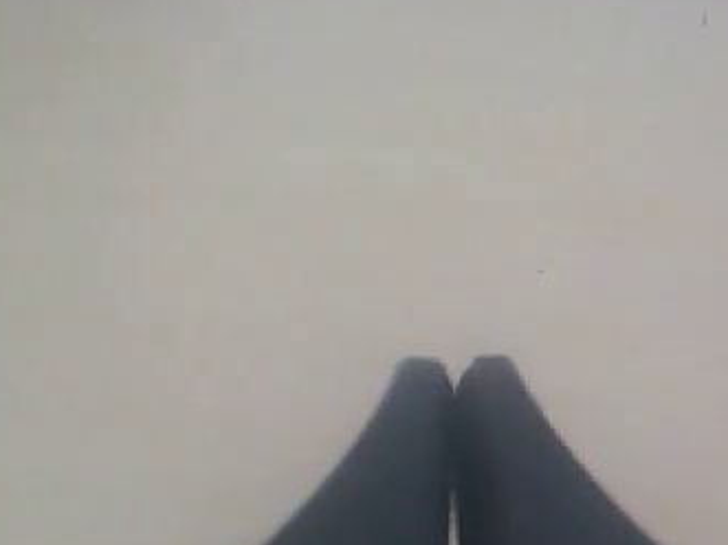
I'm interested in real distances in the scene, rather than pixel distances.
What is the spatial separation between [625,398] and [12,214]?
0.807 feet

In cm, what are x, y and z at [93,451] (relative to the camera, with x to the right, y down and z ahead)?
(-8.2, 5.4, 35.1)

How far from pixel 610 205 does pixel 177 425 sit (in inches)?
8.11

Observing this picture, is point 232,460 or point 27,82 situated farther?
point 27,82

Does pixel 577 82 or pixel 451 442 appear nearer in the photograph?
pixel 451 442

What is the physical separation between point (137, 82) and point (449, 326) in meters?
0.21

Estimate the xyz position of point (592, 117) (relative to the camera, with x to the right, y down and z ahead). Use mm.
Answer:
(110, -74, 509)

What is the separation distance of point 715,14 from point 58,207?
37.6 centimetres

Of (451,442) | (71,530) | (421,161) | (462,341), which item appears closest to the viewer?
(451,442)

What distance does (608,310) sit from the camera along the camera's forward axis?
0.41 meters

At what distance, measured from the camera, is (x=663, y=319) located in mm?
403

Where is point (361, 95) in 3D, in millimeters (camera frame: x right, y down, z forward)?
(-1, -85, 516)

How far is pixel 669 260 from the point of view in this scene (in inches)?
16.96

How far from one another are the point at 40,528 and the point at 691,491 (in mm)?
195

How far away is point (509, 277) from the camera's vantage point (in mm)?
420

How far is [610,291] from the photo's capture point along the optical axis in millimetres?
415

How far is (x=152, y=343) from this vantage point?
0.39 meters

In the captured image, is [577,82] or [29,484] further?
[577,82]

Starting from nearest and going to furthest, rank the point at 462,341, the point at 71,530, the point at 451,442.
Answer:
the point at 451,442
the point at 71,530
the point at 462,341

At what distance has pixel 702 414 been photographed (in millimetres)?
367

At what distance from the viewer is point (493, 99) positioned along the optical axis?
20.35 inches

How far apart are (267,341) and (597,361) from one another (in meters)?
0.12

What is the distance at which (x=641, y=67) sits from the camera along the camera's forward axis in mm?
547
